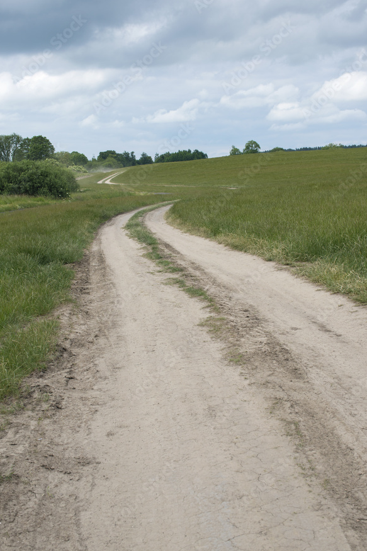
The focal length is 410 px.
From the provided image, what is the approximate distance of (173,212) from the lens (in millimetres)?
21320

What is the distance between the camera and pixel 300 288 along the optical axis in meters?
6.54

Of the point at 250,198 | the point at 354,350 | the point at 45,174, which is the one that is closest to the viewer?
the point at 354,350

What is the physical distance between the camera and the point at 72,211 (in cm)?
2155

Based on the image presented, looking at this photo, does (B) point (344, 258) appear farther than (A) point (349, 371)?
Yes

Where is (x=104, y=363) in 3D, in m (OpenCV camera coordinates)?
(-0.85, 0.94, 4.36)

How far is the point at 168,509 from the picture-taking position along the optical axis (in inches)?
88.0

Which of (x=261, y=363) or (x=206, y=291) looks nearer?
(x=261, y=363)

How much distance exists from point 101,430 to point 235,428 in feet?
3.40

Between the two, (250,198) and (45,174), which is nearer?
(250,198)

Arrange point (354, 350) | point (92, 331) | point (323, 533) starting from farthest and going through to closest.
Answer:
point (92, 331)
point (354, 350)
point (323, 533)

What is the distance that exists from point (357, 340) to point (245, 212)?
420 inches

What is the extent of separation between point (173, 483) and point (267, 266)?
6307 millimetres

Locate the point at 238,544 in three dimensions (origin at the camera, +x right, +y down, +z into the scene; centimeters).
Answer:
(27, 132, 196)

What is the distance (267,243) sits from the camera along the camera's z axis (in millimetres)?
9568

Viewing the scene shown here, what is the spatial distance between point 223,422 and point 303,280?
4442 millimetres

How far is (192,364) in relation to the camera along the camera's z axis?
4069 millimetres

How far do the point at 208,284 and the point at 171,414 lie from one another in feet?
13.5

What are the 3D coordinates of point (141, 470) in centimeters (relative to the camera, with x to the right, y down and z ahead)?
(-27, 125, 259)

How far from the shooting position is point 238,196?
24304 mm

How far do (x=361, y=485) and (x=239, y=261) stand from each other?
22.9 ft

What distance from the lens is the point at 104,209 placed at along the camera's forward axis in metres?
25.6

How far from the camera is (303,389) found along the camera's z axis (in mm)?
3377
